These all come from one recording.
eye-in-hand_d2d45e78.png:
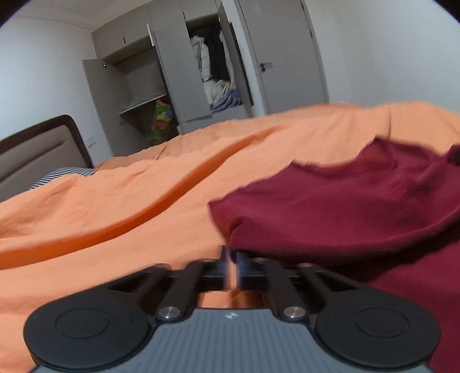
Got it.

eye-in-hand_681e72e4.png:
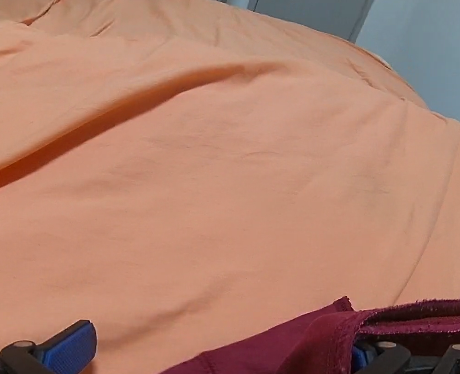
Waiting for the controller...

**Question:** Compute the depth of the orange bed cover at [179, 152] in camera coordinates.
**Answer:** 0.28 m

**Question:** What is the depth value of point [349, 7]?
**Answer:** 2.25 m

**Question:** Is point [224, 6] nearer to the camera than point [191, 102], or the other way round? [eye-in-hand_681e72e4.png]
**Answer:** point [191, 102]

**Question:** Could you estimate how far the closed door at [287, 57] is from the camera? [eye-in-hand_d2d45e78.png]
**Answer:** 2.07 m

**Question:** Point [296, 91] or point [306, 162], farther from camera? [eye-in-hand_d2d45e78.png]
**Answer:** point [296, 91]

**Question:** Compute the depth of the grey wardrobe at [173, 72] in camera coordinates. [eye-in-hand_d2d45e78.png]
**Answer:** 2.08 m

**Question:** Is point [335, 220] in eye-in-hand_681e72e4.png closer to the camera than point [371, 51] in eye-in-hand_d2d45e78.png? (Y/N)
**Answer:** Y

